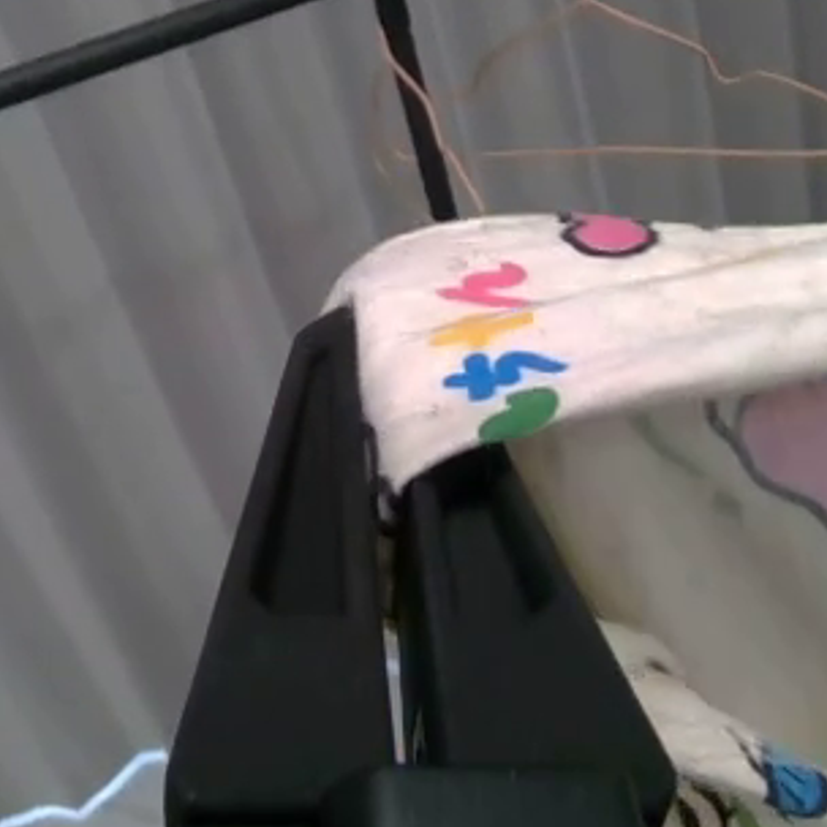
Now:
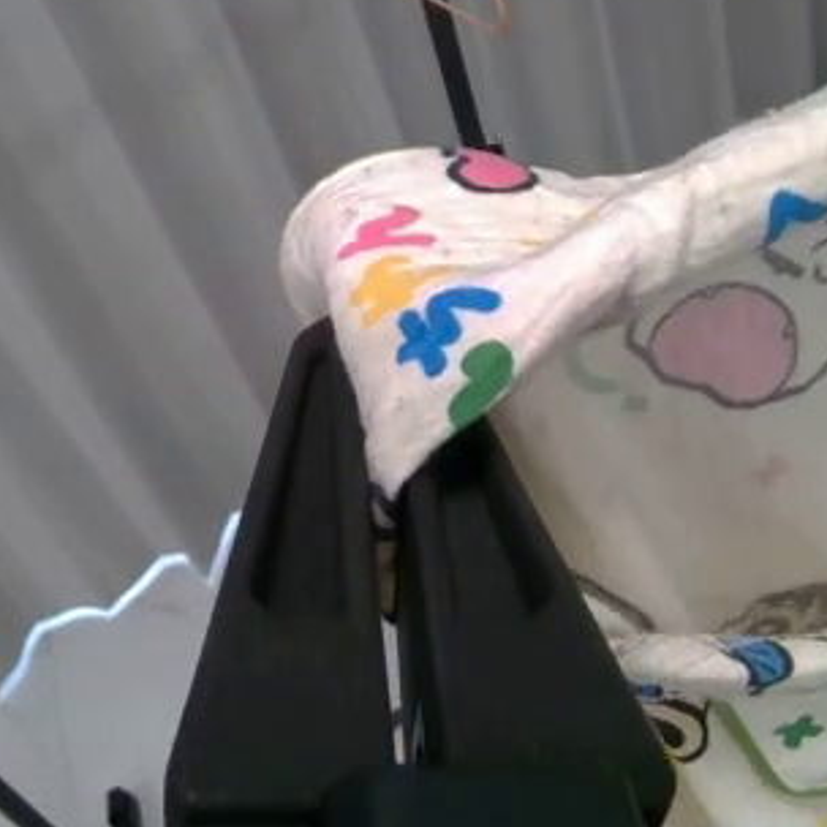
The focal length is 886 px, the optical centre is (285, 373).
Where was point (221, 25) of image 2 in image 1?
[245, 230]
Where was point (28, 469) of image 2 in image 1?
[9, 656]
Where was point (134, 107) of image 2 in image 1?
[154, 300]
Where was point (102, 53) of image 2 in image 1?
[128, 248]
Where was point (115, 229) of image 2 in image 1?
[124, 416]
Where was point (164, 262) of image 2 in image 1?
[170, 451]
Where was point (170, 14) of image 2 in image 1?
[196, 217]
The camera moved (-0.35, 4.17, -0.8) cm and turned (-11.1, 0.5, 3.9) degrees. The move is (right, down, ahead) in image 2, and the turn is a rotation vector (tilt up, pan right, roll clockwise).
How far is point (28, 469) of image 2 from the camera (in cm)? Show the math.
In image 1: (9, 656)
Lens distortion: small
Without the rotation = (9, 656) rotated by (11.1, -0.5, -3.9) degrees = (26, 494)
Shift in y = 494 − 469 = 25 px
Pixels from centre = 494 − 373 = 121 px
Depth = (focal length × move down − pixels from centre × move ahead) ÷ shift = (886 × 4.17 − 121 × (-0.8)) ÷ 25 = (3694.62 − (-96.8)) ÷ 25 = 3791.42 ÷ 25 = 151.7 cm
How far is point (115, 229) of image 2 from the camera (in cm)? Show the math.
In image 1: (124, 416)
Lens distortion: small
Without the rotation = (124, 416) rotated by (11.1, -0.5, -3.9) degrees = (112, 255)
Shift in y = 255 − 229 = 26 px
Pixels from centre = 255 − 373 = -118 px
Depth = (focal length × move down − pixels from centre × move ahead) ÷ shift = (886 × 4.17 − (-118) × (-0.8)) ÷ 26 = (3694.62 − 94.4) ÷ 26 = 3600.22 ÷ 26 = 138.5 cm
